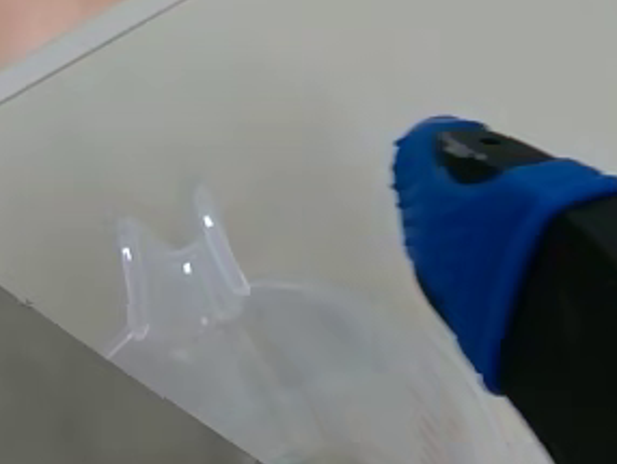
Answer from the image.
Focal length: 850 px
How much distance separates the camera from the spot at pixel x=240, y=115? Report lengths in metres. No need to be exact.
Answer:
0.33 metres
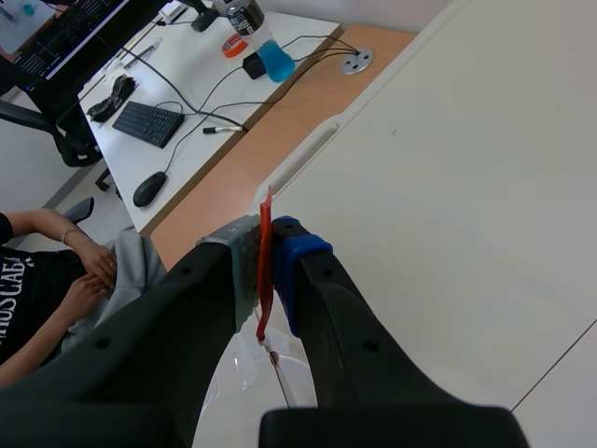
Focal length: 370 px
How much distance separates the camera from the seated person @ x=56, y=279? Report lengths in metres. No need to be exact.
Answer:
1.04 metres
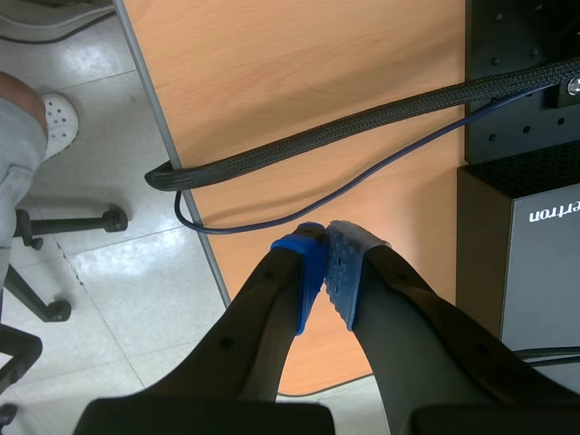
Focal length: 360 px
How much distance separates the camera from the grey box @ x=536, y=263? Report lengths in metres. No need to be exact.
Answer:
0.27 metres
